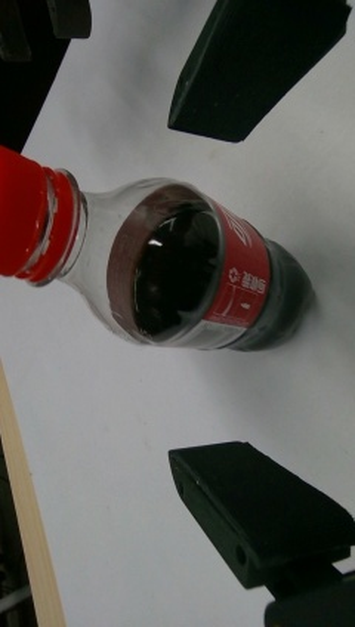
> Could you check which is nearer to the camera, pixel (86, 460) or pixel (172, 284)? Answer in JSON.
{"answer": "pixel (172, 284)"}
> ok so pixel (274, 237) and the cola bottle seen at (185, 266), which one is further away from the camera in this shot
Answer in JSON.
{"answer": "pixel (274, 237)"}
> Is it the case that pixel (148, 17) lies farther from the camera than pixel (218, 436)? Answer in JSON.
{"answer": true}
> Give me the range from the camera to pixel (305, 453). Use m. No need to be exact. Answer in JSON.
{"answer_m": 0.17}
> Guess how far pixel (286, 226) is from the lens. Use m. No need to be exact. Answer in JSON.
{"answer_m": 0.20}
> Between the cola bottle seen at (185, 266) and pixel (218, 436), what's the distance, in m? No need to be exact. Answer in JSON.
{"answer_m": 0.14}
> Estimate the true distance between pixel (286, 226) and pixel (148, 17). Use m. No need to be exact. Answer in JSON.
{"answer_m": 0.28}
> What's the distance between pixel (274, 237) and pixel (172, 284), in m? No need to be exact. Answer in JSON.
{"answer_m": 0.12}
